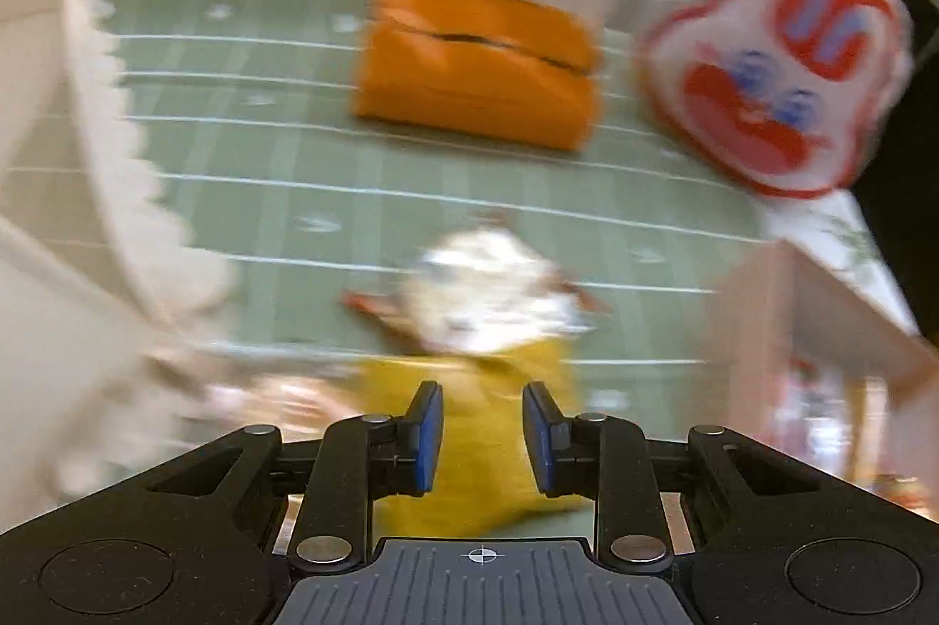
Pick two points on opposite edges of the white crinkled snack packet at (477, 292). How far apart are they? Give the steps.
Actual span ≈ 9.4 cm
Edge pixels: (377, 315), (560, 274)
Span in the image = √((560 − 377)² + (315 − 274)²) = 188 px
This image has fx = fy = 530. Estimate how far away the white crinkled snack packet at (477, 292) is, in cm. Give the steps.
Distance from the camera = focal length × actual span / span in the image = 530 × 9.4 / 188 = 26.5 cm
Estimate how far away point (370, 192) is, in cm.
28.7
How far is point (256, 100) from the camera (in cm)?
30.3
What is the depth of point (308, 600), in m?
0.05
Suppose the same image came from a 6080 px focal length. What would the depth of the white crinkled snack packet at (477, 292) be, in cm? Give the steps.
Distance from the camera = focal length × actual span / span in the image = 6080 × 9.4 / 188 = 304.0 cm
